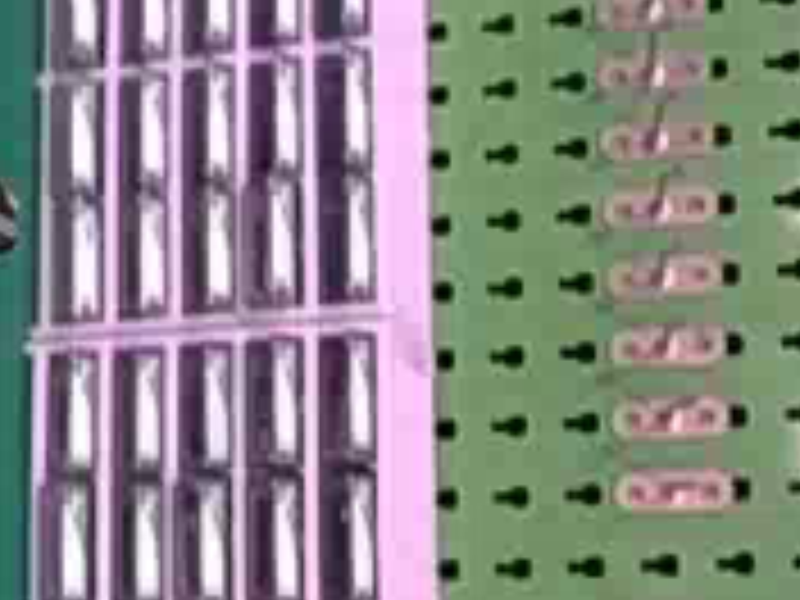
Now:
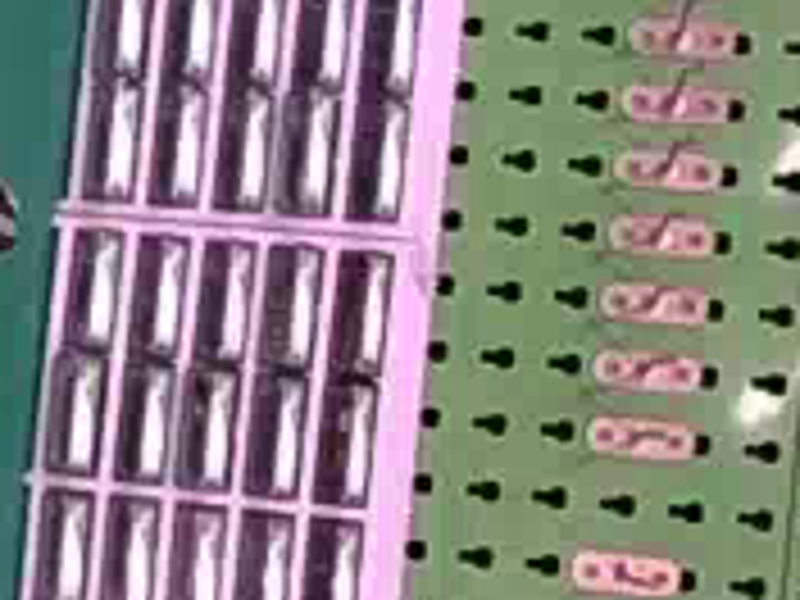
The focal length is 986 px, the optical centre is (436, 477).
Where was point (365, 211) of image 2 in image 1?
[339, 292]
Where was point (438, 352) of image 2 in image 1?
[447, 430]
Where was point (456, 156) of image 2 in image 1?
[439, 226]
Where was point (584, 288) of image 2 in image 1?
[590, 342]
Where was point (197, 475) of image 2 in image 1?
[197, 592]
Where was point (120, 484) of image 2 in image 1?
out of view
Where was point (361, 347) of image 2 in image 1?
[351, 434]
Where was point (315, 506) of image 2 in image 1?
out of view
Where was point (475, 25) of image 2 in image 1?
[440, 93]
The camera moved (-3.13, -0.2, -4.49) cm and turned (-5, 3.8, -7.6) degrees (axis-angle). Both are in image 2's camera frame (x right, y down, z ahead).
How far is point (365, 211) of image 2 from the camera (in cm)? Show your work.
In image 1: (339, 292)
Lens distortion: small
With the camera's turn undone = (339, 292) rotated by (5, -3.8, 7.6) degrees = (302, 183)
Shift in x = 302 − 365 = -63 px
Pixels from centre = 302 − 436 = -134 px
Depth = (focal length × move right − pixels from centre × move ahead) / shift = (986 × (-3.13) − (-134) × (-4.49)) / (-63) = (-3086.18 − 601.66) / (-63) = -3687.84 / (-63) = 58.5 cm
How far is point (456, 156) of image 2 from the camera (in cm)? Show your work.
In image 1: (439, 226)
Lens distortion: small
With the camera's turn undone = (439, 226) rotated by (5, -3.8, 7.6) degrees = (413, 130)
Shift in x = 413 − 456 = -43 px
Pixels from centre = 413 − 436 = -23 px
Depth = (focal length × move right − pixels from centre × move ahead) / shift = (986 × (-3.13) − (-23) × (-4.49)) / (-43) = (-3086.18 − 103.27) / (-43) = -3189.45 / (-43) = 74.2 cm
